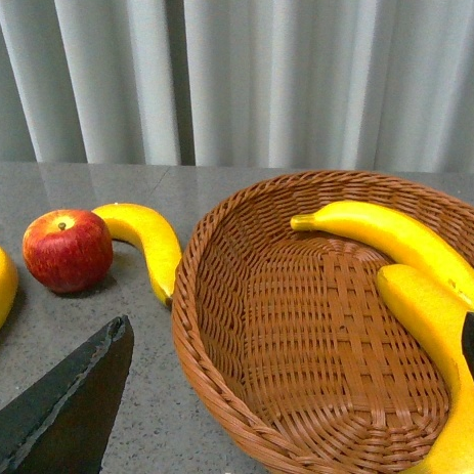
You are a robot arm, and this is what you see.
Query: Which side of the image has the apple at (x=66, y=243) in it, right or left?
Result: left
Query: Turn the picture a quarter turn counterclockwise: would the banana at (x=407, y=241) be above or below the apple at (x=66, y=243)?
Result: above
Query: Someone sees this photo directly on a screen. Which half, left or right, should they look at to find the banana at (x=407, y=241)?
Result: right
